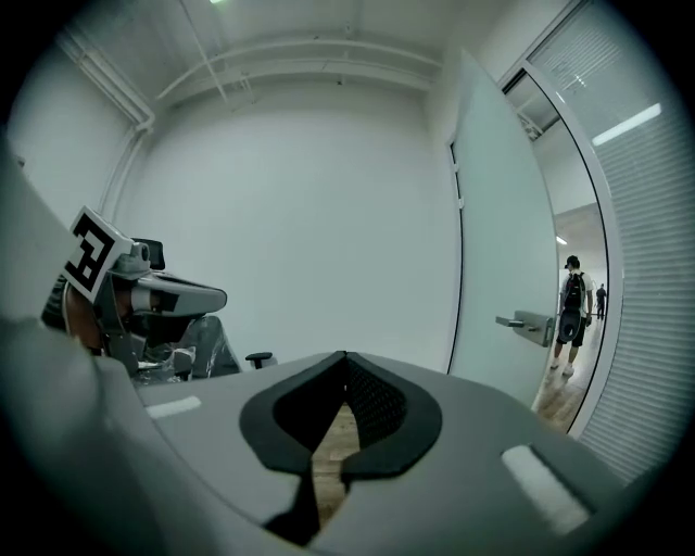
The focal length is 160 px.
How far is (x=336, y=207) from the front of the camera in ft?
3.753

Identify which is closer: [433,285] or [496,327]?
[496,327]

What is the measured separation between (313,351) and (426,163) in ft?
5.953

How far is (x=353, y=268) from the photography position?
1.128 m

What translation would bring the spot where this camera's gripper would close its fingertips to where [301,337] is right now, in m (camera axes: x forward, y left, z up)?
(0.980, 0.324, -0.386)

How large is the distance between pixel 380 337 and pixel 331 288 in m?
0.492

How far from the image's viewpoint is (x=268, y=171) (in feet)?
3.678

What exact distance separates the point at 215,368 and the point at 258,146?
1.785 meters

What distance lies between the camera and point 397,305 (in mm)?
1129

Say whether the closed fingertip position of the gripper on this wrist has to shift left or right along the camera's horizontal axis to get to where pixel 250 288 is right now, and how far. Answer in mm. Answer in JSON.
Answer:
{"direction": "left", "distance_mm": 698}

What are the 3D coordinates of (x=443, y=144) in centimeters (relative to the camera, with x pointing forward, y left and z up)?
(109.6, -83.4, 114.0)

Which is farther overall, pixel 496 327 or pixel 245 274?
pixel 245 274

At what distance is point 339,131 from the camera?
3.911 ft

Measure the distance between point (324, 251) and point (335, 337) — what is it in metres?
0.603

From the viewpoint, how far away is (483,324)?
30.66 inches

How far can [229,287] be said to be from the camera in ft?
3.481

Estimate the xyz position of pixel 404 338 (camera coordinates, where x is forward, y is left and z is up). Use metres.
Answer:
(1.120, -0.409, -0.464)

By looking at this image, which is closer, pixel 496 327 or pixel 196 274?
pixel 496 327

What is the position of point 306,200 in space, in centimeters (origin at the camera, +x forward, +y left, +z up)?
(113.2, 30.8, 55.0)

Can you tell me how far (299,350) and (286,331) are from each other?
0.531 feet

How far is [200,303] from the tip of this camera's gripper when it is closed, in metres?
0.153

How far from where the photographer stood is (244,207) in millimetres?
1092

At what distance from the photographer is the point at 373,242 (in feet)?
3.759

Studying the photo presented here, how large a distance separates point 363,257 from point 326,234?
1.015 feet

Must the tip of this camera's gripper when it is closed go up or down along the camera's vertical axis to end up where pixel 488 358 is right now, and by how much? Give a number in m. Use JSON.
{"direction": "down", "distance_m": 0.419}
